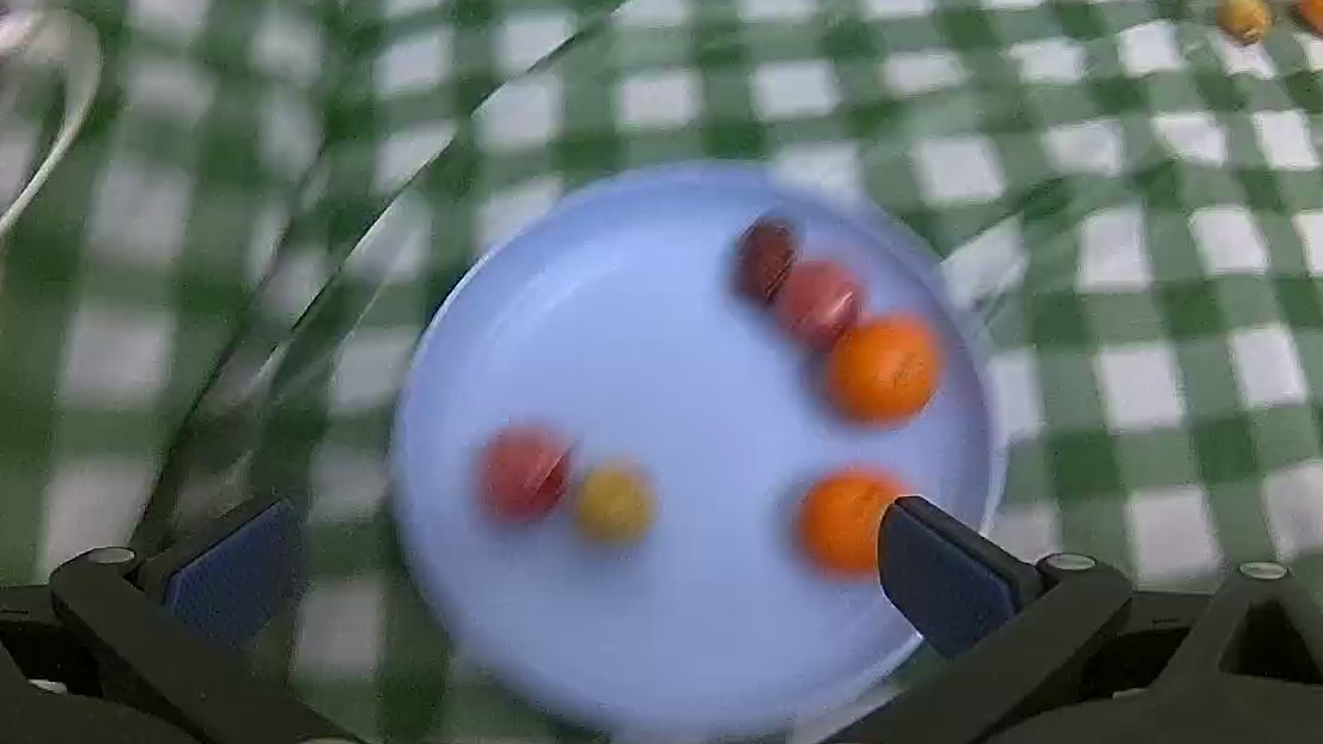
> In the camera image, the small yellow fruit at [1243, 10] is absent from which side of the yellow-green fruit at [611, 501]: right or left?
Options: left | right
left
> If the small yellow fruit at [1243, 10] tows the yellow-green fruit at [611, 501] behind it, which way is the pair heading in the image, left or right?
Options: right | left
right
